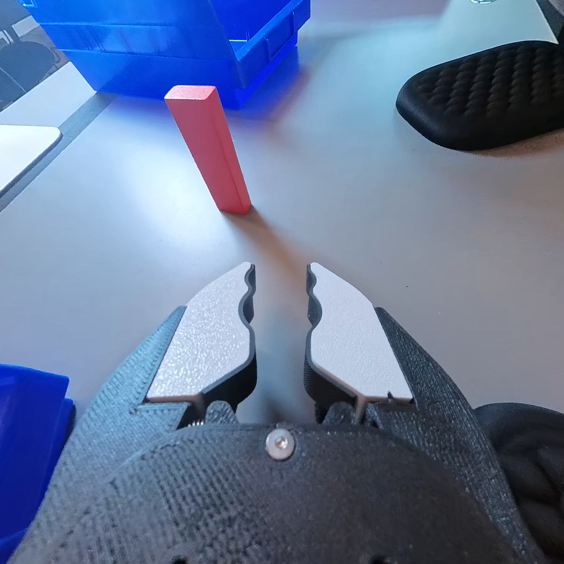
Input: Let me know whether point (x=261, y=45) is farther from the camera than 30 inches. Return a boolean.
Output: False
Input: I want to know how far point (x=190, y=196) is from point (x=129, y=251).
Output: Around 3 inches
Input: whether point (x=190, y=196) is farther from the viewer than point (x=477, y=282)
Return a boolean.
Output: True
